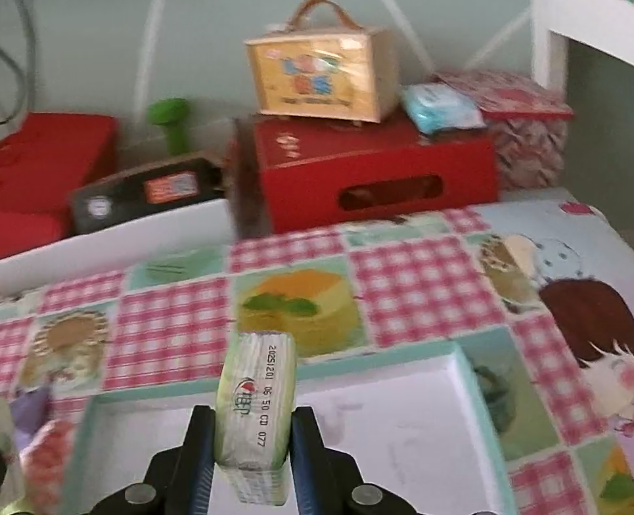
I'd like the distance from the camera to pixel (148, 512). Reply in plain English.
Roughly 6.1 centimeters from the viewpoint.

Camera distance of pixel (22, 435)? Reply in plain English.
Its depth is about 23.3 centimeters.

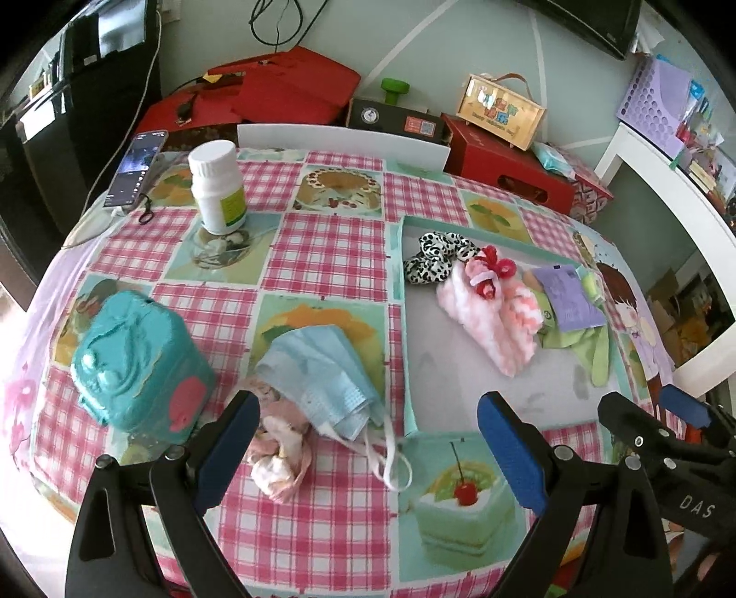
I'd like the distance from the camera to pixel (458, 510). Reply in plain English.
Roughly 17.1 centimeters from the viewpoint.

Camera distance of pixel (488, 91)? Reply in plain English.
Its depth is about 46.3 centimeters.

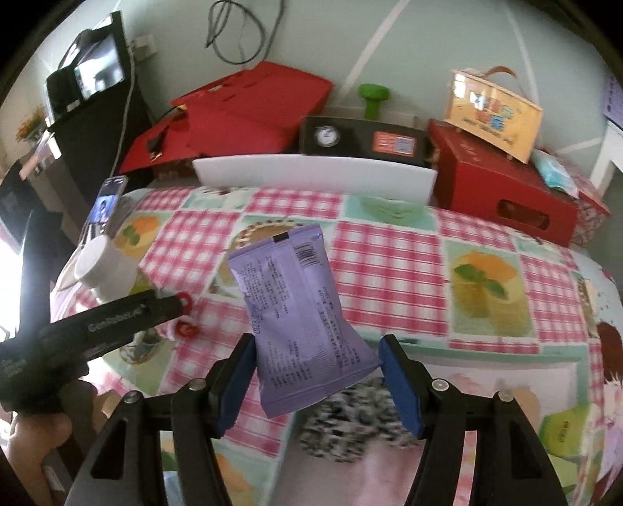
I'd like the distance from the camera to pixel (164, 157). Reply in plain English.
Roughly 39.2 centimeters from the viewpoint.

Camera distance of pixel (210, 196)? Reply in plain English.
Its depth is about 32.3 centimeters.

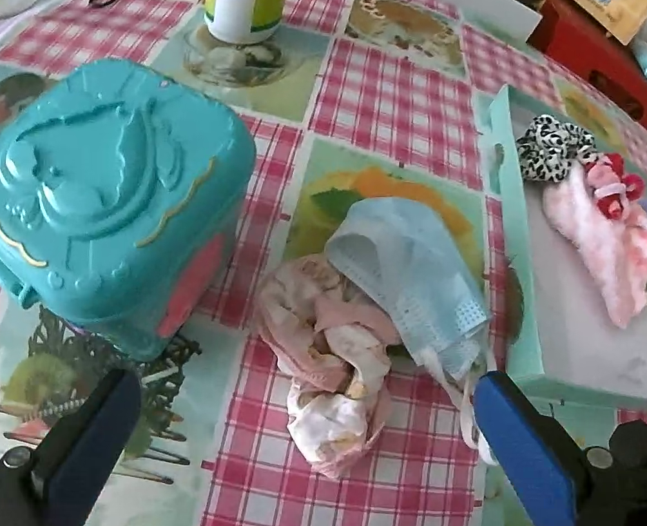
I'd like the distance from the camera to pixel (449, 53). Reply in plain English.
Roughly 32.0 centimeters from the viewpoint.

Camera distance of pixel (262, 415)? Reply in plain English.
Its depth is about 15.6 centimeters.

